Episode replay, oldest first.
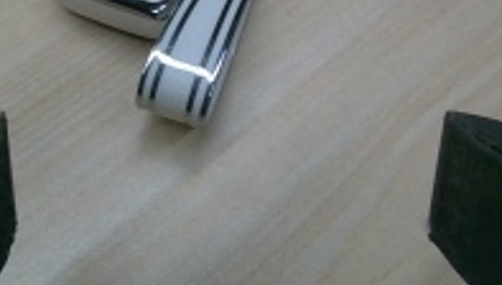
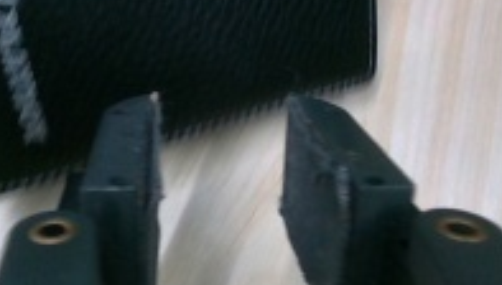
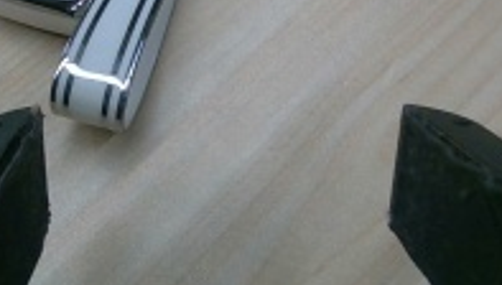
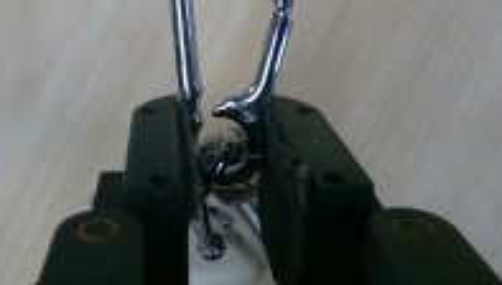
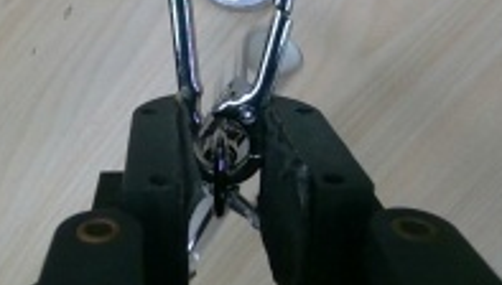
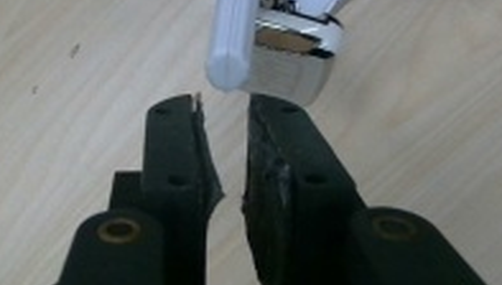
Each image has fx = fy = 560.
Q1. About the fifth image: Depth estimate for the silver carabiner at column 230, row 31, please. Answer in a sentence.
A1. The picture puts the silver carabiner at column 230, row 31 at a depth of 322 mm.

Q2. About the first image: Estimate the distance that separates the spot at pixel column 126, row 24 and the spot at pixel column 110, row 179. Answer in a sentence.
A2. The spot at pixel column 110, row 179 lies at a distance from the spot at pixel column 126, row 24 of about 44 mm.

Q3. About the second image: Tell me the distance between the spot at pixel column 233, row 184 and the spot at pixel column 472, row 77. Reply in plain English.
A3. Straight-line distance, the spot at pixel column 233, row 184 to the spot at pixel column 472, row 77: 74 mm.

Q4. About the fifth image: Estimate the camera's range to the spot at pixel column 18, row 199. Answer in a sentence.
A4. In camera coordinates, the spot at pixel column 18, row 199 has a depth of 336 mm.

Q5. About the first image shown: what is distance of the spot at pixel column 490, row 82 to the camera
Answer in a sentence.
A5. The spot at pixel column 490, row 82 lies at roughly 161 mm from the camera.

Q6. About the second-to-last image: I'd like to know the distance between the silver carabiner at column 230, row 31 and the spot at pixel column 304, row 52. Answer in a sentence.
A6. The vector from the silver carabiner at column 230, row 31 to the spot at pixel column 304, row 52 has a length of 44 mm.

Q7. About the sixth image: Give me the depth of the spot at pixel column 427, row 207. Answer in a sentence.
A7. The range from the camera to the spot at pixel column 427, row 207 is 303 mm.

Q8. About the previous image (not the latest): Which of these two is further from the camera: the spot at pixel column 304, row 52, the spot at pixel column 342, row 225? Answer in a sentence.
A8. Between the spot at pixel column 304, row 52 and the spot at pixel column 342, row 225, the greater distance from the camera belongs to the spot at pixel column 304, row 52.

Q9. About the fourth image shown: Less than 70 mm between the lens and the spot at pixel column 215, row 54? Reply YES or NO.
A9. NO

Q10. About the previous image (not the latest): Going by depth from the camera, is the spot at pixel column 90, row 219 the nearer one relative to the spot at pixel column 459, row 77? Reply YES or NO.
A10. YES

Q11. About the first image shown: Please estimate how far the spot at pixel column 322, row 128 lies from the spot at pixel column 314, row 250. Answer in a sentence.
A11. The spot at pixel column 314, row 250 lies at a distance from the spot at pixel column 322, row 128 of about 32 mm.

